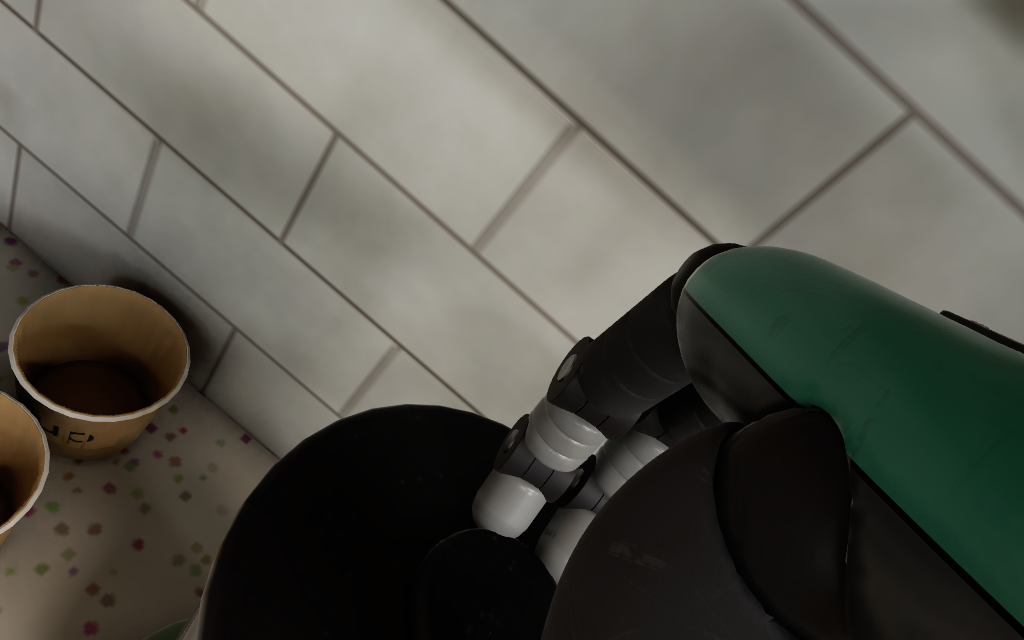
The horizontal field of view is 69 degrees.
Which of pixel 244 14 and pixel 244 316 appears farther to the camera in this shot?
pixel 244 316

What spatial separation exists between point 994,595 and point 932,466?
0.014 metres

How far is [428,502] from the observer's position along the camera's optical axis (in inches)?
8.94

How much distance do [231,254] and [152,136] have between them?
0.287 feet

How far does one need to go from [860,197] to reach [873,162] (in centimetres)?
1.6

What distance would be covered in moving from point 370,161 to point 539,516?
0.242 meters

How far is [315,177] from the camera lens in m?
0.435

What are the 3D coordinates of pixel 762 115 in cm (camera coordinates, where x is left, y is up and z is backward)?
(-10.6, 8.7, -31.6)

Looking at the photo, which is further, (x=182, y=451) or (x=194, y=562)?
(x=182, y=451)

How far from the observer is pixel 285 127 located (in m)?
0.425

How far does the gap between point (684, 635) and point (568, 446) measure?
0.113 m

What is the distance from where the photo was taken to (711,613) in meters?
0.091

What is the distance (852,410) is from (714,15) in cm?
25.6

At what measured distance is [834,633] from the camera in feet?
0.289

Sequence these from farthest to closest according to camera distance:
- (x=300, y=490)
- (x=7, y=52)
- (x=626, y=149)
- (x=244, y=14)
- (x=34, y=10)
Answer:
1. (x=7, y=52)
2. (x=34, y=10)
3. (x=244, y=14)
4. (x=626, y=149)
5. (x=300, y=490)

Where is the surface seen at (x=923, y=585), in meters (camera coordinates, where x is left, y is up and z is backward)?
(-0.040, -0.026, -0.072)

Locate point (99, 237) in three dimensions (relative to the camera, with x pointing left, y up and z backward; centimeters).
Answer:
(30.6, 6.1, -55.1)

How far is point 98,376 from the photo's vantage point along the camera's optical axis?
0.567 metres

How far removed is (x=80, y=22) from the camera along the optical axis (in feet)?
1.464

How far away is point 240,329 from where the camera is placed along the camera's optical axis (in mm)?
540

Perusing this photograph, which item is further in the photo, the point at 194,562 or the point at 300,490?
the point at 194,562

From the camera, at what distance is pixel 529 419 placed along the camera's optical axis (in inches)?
8.45

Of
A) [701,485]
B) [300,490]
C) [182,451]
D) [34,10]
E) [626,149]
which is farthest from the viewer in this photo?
[182,451]
